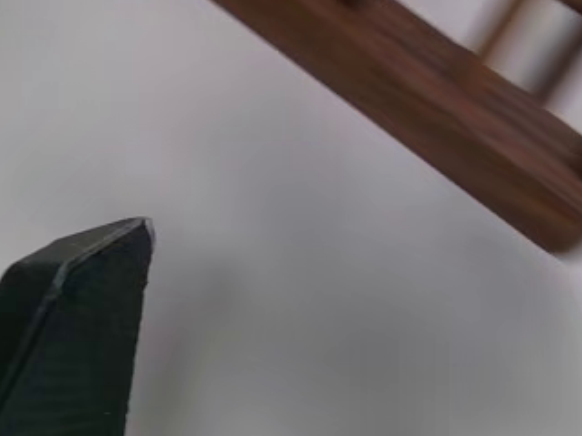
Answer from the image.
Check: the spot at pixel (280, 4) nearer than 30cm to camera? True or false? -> True
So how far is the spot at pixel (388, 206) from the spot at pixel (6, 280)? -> 11.2cm
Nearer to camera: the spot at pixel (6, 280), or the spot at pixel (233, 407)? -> The spot at pixel (6, 280)
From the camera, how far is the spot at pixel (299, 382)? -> 14.0cm
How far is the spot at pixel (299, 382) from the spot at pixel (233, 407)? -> 1.4cm
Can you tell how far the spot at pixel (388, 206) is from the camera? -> 17.3cm
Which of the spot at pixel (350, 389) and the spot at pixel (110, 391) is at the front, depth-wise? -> The spot at pixel (110, 391)
